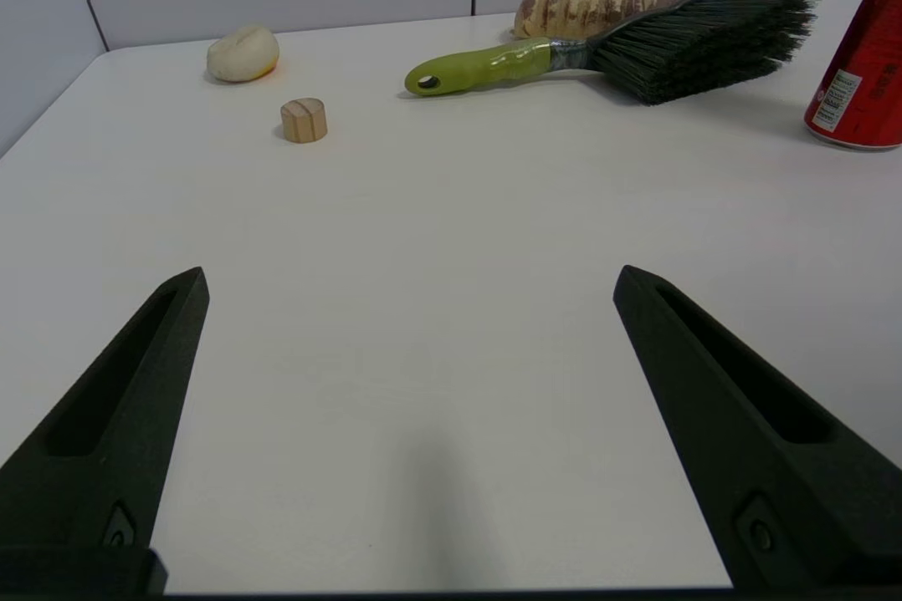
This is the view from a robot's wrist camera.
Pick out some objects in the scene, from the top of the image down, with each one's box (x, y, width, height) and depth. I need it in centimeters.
- green brush: [405, 0, 409, 104], 37.4 cm
- white garlic bulb: [207, 25, 72, 57], 47.5 cm
- wooden block: [281, 98, 46, 45], 38.5 cm

